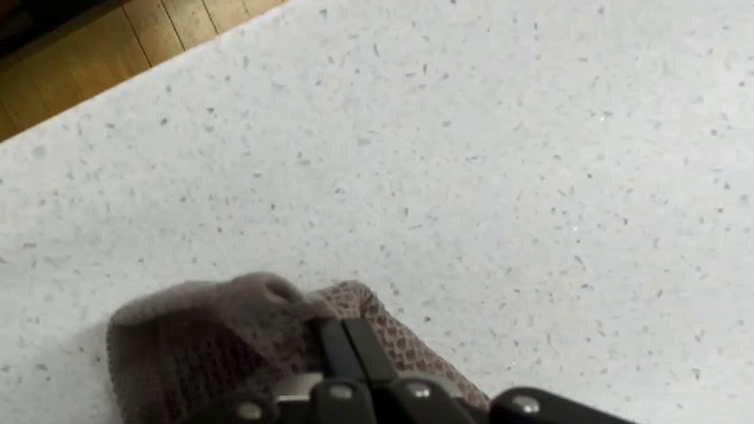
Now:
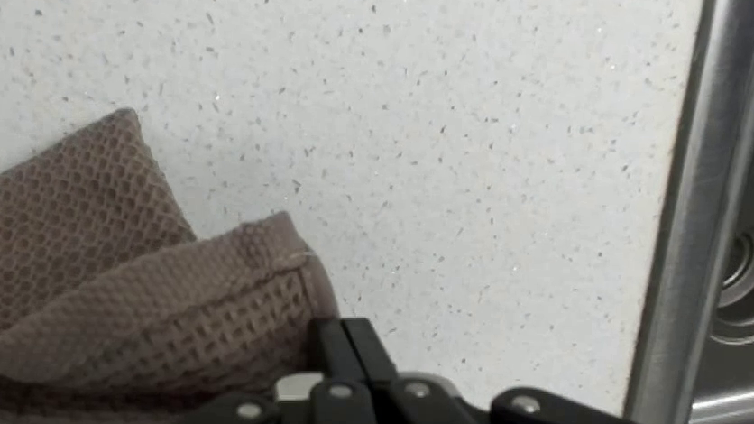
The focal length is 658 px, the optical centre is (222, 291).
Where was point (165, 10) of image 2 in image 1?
[538, 270]
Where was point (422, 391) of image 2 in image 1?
on the gripper
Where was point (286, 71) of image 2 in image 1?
[661, 275]
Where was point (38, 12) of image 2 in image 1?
[429, 320]
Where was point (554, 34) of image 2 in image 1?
out of view
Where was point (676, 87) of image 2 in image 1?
out of view
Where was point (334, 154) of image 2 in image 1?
[725, 330]
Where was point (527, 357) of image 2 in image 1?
out of view
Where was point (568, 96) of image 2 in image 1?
out of view
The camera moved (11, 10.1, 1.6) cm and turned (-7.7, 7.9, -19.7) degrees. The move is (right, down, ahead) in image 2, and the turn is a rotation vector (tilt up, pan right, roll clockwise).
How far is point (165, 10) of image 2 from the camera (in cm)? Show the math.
Same point in image 1: (538, 270)
Lens distortion: small
Without the rotation = (538, 270) rotated by (7.7, -7.9, 19.7) degrees = (439, 274)
Disparity in x = 439 - 165 = 274 px
Pixels from centre = 439 - 222 = 217 px
Depth = (focal length × move right - pixels from centre × move ahead) / disparity = (658 × 11 - 217 × 1.6) / 274 = (7238 - 347.2) / 274 = 6890.8 / 274 = 25.1 cm
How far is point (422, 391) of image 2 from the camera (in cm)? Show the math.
Same point in image 1: it moves with the camera, so can't triangulate
Depth ≈ 12.7 cm
